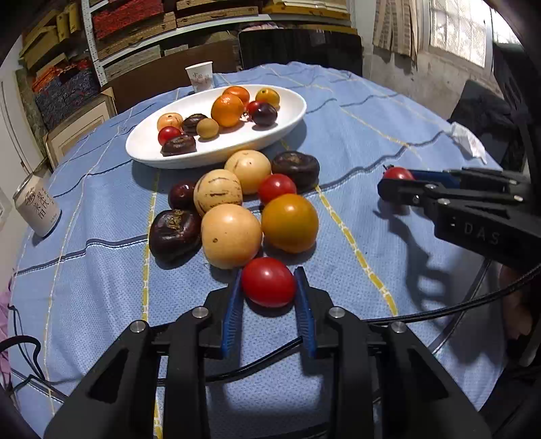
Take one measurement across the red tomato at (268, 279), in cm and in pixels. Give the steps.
True size ≈ 2.8 cm
Edges: (268, 257), (268, 308)
Size in the image = 308 − 257 = 51 px
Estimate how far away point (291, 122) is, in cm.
19.6
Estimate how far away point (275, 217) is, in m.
0.123
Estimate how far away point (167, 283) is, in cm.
13.4
